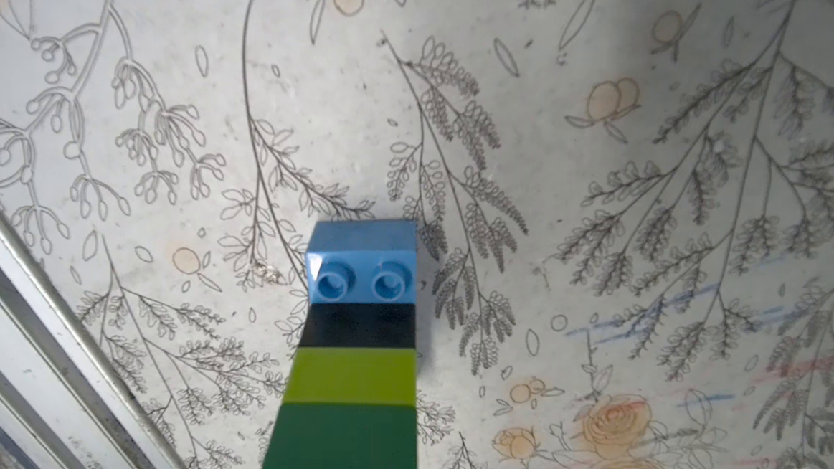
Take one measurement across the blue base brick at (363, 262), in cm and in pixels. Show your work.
Physical size ≈ 3.1 cm
Edges: (305, 262), (417, 262)
Size in the image = 417 - 305 = 112 px
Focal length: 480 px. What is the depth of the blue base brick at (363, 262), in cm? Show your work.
Depth = focal length · physical size / size in the image = 480 · 3.1 / 112 = 13.3 cm
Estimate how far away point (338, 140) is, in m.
0.14
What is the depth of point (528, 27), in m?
0.12
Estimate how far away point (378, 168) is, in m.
0.14
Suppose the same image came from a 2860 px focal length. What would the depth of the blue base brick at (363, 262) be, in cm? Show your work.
Depth = focal length · physical size / size in the image = 2860 · 3.1 / 112 = 79.2 cm
